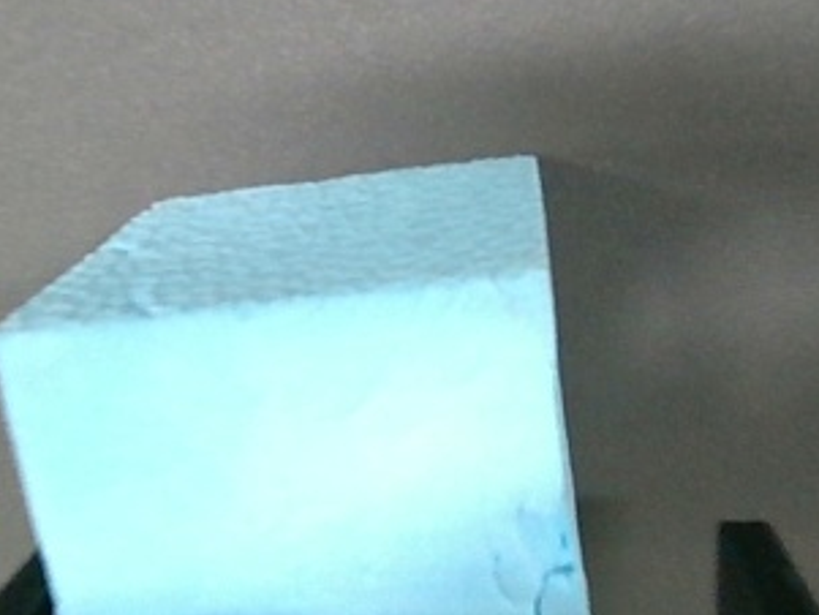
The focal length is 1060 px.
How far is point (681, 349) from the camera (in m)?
0.165
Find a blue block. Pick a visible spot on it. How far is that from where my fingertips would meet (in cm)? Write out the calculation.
Where the fingertips would meet: at (418, 595), depth: about 16.4 cm
Blue block: at (287, 401), depth: about 10.5 cm
Forward = object depth - fingertip depth = 10.5 - 16.4 = -5.9 cm
Right of the fingertips: about -0.9 cm
Down from the fingertips: about -4.2 cm
Total distance = sqrt(forward^2 + right^2 + down^2) = sqrt((-5.9)^2 + (-0.9)^2 + (-4.2)^2) = 7.3 cm
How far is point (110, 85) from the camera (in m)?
0.159
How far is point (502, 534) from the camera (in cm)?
10.6
